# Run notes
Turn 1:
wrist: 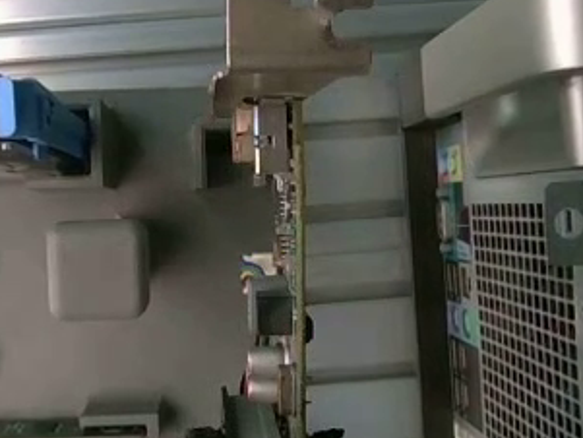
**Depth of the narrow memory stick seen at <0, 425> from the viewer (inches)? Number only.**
13.6

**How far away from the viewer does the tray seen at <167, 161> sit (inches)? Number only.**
14.2

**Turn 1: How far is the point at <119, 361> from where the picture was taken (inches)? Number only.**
14.2

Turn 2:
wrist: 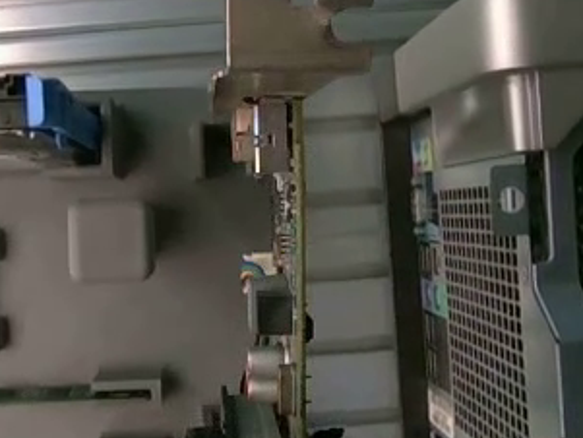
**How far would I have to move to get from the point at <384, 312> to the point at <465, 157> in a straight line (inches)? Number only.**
4.8

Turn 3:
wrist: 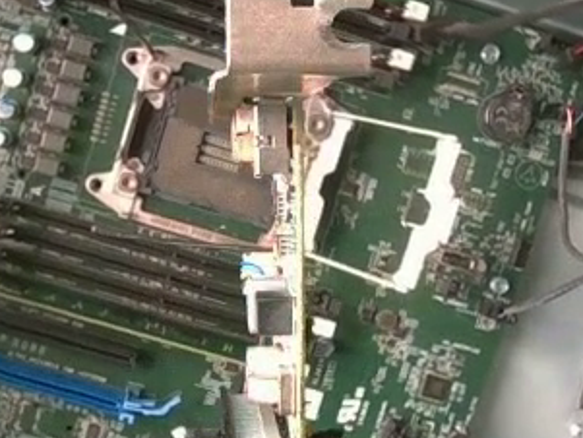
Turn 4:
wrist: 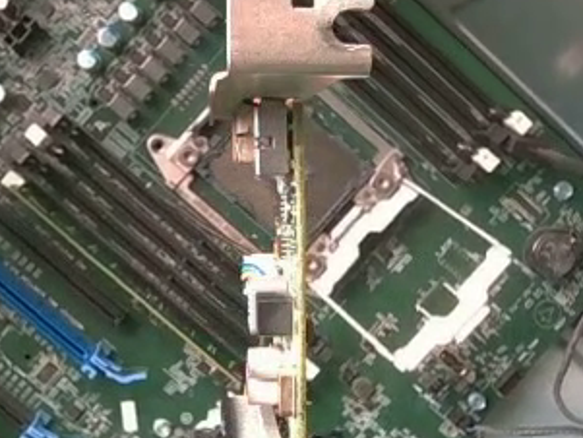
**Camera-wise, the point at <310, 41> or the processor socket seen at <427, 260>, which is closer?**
point at <310, 41>

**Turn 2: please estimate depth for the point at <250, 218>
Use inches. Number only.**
16.0

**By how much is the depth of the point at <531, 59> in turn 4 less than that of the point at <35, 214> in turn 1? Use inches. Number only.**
1.8

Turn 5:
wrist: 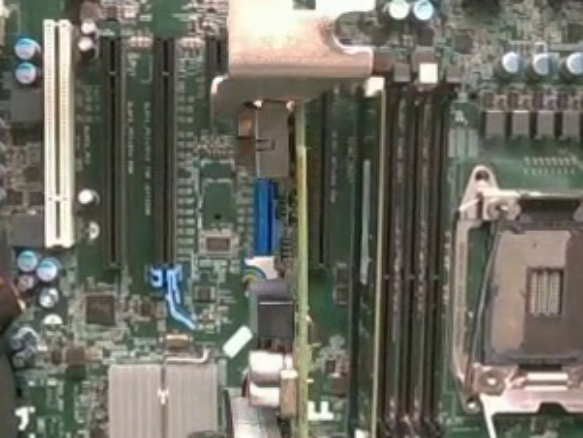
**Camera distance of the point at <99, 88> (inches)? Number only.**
11.5

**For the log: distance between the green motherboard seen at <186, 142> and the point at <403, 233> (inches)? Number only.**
3.7

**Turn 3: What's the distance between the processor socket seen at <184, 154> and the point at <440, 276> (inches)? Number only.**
4.9

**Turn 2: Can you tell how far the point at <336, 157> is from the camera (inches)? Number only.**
16.4

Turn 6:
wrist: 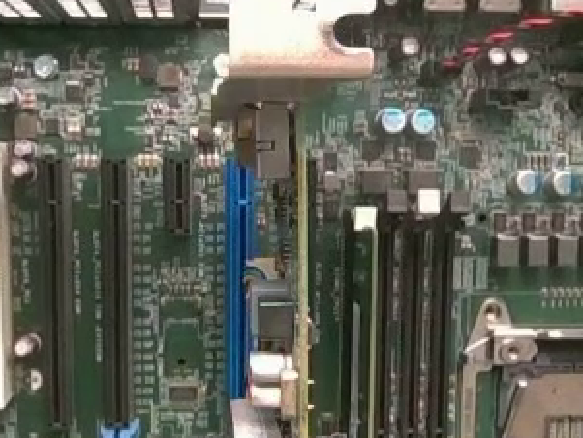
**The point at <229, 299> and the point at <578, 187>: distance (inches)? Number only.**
4.9

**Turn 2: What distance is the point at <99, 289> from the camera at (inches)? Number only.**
15.7

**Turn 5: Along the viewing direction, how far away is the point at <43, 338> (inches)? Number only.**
11.8

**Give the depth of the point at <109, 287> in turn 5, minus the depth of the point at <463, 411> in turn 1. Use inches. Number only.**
-2.0

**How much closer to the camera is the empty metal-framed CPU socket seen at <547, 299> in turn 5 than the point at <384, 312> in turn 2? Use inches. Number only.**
3.7

